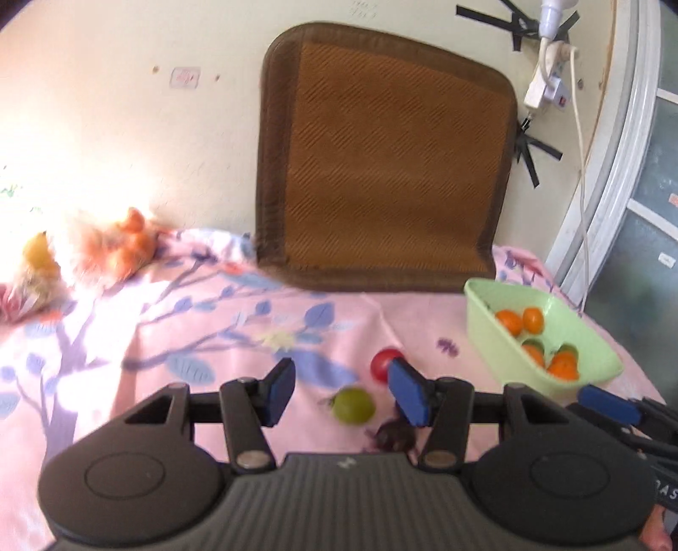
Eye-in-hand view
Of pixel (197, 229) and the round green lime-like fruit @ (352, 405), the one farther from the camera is pixel (197, 229).
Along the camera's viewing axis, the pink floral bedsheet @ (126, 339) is 20.0 cm out.
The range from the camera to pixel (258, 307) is 29.3 cm.
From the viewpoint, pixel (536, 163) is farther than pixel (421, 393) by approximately 37.3 cm.
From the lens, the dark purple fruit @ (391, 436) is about 18.0 cm away.
